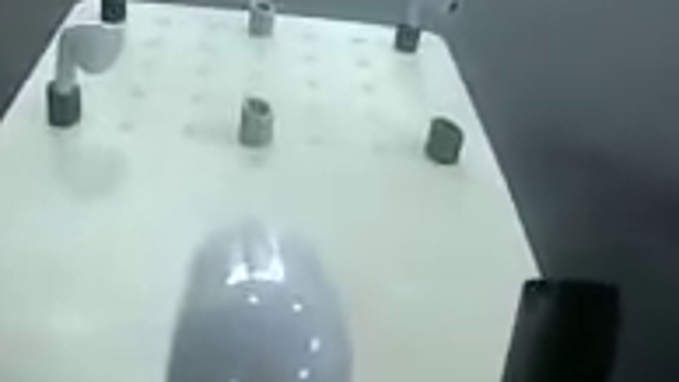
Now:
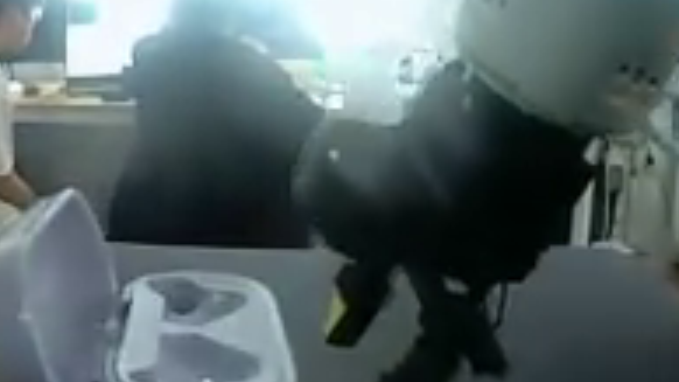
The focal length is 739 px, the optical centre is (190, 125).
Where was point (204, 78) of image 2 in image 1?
out of view
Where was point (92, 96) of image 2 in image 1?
out of view
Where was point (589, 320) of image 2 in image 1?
out of view
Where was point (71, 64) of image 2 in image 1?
out of view
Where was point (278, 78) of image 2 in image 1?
out of view
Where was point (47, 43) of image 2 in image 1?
out of view
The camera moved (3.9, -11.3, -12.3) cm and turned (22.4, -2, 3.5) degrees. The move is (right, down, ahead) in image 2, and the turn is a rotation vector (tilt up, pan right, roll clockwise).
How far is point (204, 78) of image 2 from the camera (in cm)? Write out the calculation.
In image 1: out of view, so can't triangulate
Estimated depth ≈ 193.5 cm
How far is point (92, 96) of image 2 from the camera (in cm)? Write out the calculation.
In image 1: out of view, so can't triangulate
Estimated depth ≈ 244.9 cm
